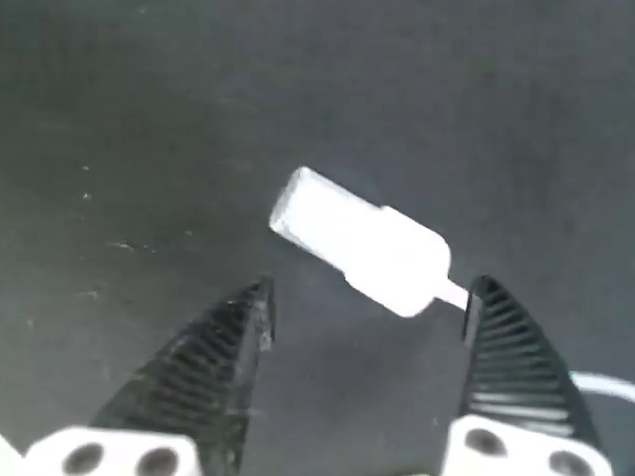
### Give me the depth of point (326, 397).
17.8 centimetres

### Point (326, 397) from point (602, 115), distance?
13.2 centimetres

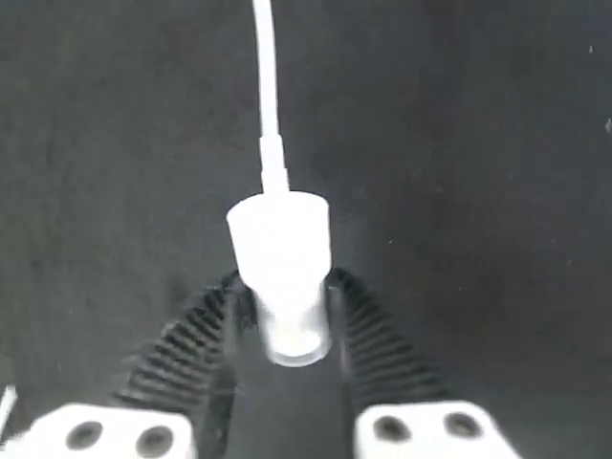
### Give me the depth of point (213, 273).
17.1 centimetres

### Point (202, 282) from point (61, 152), distance?
7.3 centimetres

